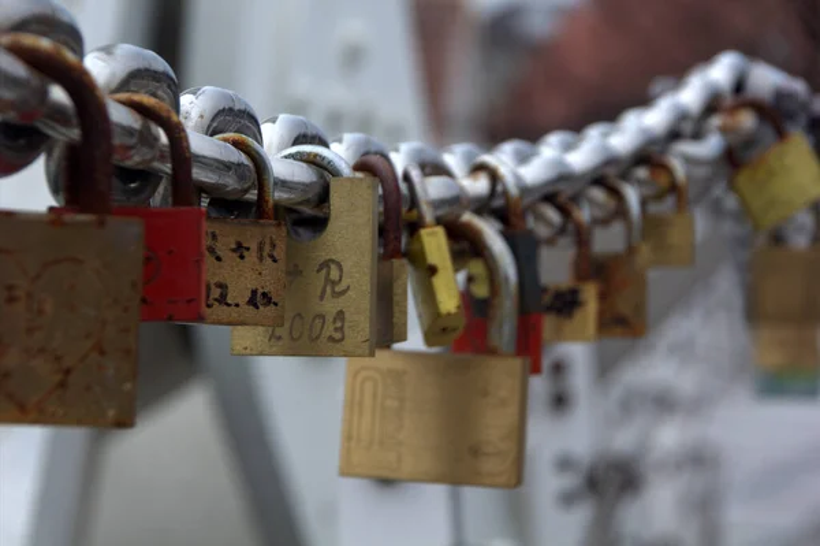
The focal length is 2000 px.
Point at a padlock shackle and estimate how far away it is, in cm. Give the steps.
Pixel: (496, 279)
Edge pixels: (474, 214), (514, 353)
Size in the image = sqrt((514 - 474)^2 + (353 - 214)^2) = 145 px
Actual size: about 4.1 cm
Distance from the camera = focal length * actual size / size in the image = 2000 * 4.1 / 145 = 56.6 cm
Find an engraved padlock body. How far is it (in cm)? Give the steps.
Pixel: (327, 274)
Edge pixels: (308, 353), (351, 170)
Size in the image = sqrt((351 - 308)^2 + (353 - 170)^2) = 188 px
Actual size: about 4.4 cm
Distance from the camera = focal length * actual size / size in the image = 2000 * 4.4 / 188 = 46.8 cm
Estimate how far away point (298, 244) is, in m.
0.472
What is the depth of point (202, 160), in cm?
42.7
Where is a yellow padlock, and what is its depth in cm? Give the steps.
Pixel: (432, 271)
Edge pixels: (414, 164), (444, 345)
Size in the image = sqrt((444 - 414)^2 + (345 - 164)^2) = 183 px
Actual size: about 4.8 cm
Distance from the camera = focal length * actual size / size in the image = 2000 * 4.8 / 183 = 52.5 cm
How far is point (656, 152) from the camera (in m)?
0.716
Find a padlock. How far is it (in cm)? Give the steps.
Pixel: (443, 398)
Edge pixels: (397, 478), (514, 262)
Size in the image = sqrt((514 - 397)^2 + (478 - 262)^2) = 246 px
Actual size: about 6.8 cm
Distance from the camera = focal length * actual size / size in the image = 2000 * 6.8 / 246 = 55.3 cm
